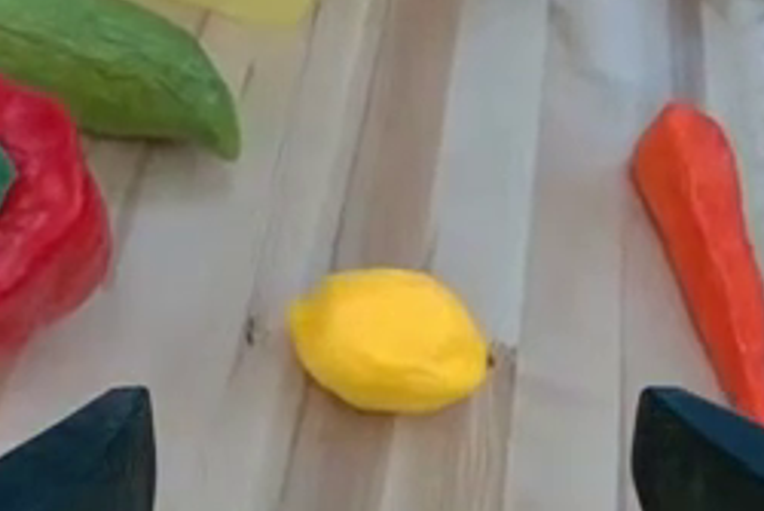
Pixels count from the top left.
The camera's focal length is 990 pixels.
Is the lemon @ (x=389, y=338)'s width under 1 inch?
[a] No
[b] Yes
[a] No

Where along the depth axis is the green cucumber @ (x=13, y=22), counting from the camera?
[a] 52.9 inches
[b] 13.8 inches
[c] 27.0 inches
[b] 13.8 inches

